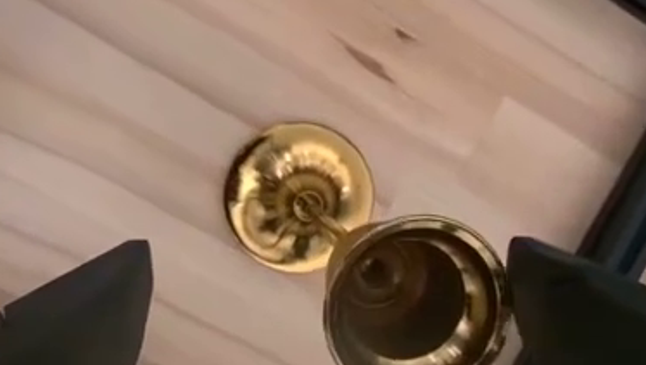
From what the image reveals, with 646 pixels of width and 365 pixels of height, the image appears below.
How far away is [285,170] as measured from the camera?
0.802ft

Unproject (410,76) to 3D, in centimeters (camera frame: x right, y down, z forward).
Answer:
(3.9, -4.8, 25.6)

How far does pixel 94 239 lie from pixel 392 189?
0.135m

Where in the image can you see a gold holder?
(363, 258)

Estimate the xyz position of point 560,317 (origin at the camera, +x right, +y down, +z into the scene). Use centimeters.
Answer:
(3.8, 2.2, 9.4)

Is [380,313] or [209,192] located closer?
[380,313]

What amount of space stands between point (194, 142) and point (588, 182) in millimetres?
186

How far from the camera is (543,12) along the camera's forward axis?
10.38 inches

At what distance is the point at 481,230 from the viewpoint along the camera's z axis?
270mm

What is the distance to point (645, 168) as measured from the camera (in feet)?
0.884

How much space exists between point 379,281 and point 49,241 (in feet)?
0.597

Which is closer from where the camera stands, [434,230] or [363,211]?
[434,230]

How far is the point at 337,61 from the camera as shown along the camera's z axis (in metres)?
0.250

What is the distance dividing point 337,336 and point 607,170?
223 millimetres

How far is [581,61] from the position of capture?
0.883 feet

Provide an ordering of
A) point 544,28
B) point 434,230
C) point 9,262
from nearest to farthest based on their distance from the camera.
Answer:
point 434,230, point 9,262, point 544,28

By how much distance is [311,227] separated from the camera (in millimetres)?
248

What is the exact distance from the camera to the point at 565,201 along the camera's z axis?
27.5 centimetres
